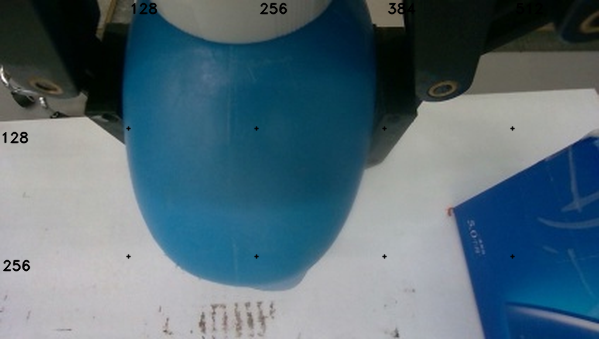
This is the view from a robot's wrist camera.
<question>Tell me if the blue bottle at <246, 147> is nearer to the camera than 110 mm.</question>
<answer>yep</answer>
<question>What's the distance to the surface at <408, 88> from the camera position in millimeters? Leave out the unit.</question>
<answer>76</answer>
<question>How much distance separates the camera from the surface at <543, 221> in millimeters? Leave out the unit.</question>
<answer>204</answer>
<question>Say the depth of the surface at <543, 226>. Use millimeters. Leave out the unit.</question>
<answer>204</answer>
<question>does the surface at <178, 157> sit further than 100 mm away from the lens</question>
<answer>nope</answer>
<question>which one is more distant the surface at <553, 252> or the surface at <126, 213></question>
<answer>surface at <126, 213></answer>
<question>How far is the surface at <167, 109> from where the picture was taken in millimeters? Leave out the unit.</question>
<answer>67</answer>
